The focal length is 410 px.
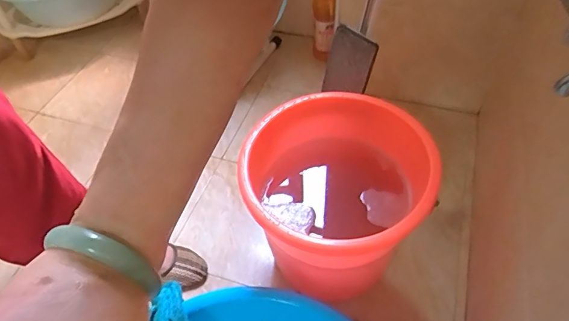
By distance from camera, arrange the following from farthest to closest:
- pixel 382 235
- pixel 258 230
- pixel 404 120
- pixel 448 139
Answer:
pixel 448 139 → pixel 258 230 → pixel 404 120 → pixel 382 235

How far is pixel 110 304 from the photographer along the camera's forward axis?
0.191 meters

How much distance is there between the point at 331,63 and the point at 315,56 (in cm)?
46.8

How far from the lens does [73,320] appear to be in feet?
0.578

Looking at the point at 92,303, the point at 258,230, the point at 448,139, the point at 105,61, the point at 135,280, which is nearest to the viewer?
the point at 92,303

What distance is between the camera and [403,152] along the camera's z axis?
0.726 m

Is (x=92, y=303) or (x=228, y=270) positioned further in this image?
(x=228, y=270)

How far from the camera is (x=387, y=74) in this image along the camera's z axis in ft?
3.776

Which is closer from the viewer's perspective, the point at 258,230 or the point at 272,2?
the point at 272,2

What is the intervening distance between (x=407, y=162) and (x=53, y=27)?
124.1cm

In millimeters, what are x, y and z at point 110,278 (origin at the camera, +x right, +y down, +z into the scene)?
(-86, 58, 204)

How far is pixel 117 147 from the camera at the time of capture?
221 millimetres

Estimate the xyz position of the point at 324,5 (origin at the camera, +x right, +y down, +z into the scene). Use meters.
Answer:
(0.112, -0.434, 1.154)

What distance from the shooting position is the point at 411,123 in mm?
705

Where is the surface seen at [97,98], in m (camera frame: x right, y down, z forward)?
(-0.551, -0.184, 1.214)

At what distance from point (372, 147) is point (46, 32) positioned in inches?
45.99

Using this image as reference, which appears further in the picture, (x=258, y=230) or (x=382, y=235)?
(x=258, y=230)

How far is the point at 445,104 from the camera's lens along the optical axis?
112.6 cm

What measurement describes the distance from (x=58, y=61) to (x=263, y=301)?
1.115m

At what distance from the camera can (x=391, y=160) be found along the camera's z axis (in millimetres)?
748

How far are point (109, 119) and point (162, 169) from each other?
103.9 cm

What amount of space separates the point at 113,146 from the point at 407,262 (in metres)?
0.761

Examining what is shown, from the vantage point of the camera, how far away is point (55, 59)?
1.340m
